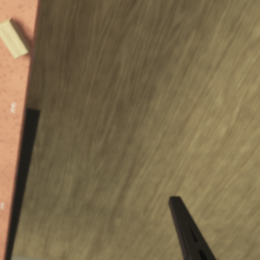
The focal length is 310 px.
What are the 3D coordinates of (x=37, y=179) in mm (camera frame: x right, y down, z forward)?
(-513, 275, 1671)

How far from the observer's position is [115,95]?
140.1 centimetres

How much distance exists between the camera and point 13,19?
0.33 meters

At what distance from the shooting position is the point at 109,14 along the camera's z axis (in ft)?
3.85

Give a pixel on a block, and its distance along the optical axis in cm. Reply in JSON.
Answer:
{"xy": [12, 37], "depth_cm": 32.5}

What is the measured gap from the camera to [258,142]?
5.530 feet

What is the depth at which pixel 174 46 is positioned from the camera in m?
1.29

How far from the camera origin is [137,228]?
6.676ft

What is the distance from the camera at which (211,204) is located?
1955 millimetres

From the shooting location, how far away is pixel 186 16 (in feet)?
4.01
